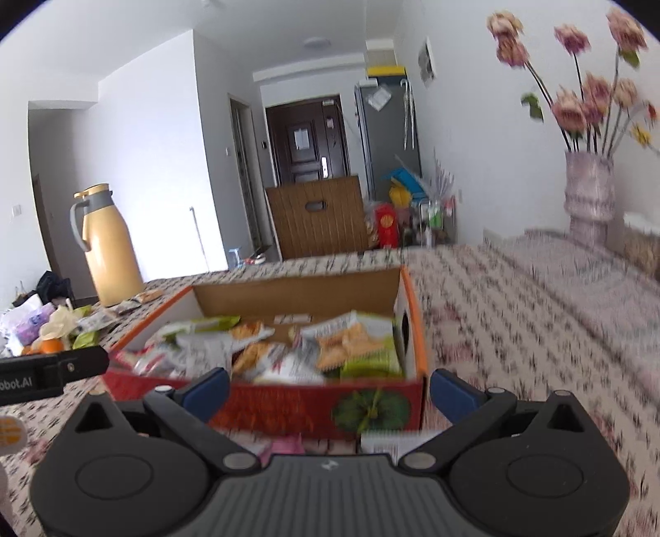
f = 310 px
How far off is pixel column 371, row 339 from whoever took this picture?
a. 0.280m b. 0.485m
a
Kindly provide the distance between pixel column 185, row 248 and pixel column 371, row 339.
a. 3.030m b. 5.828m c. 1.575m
a
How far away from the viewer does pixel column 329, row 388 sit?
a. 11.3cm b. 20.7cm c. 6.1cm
b
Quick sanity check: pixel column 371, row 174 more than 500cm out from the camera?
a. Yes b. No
b
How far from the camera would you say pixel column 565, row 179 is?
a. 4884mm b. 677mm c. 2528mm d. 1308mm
b
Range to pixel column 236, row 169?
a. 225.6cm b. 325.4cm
b
